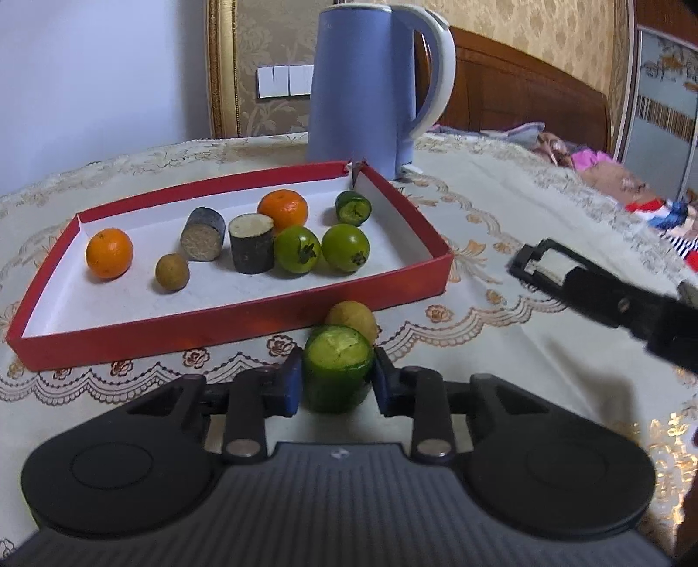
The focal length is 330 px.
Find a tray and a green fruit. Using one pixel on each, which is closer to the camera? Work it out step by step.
Tray: pixel (71, 319), depth ≈ 18.7 cm
Green fruit: pixel (345, 244), depth ≈ 22.5 cm
Compare the depths: 18.7 < 22.5
Closer to the camera: tray
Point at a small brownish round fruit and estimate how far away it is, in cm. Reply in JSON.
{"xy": [173, 268], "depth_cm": 20.7}
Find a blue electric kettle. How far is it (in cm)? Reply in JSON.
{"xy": [362, 93], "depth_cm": 33.6}
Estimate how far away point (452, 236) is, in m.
0.293
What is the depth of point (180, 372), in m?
0.166
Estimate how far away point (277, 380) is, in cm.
10.2
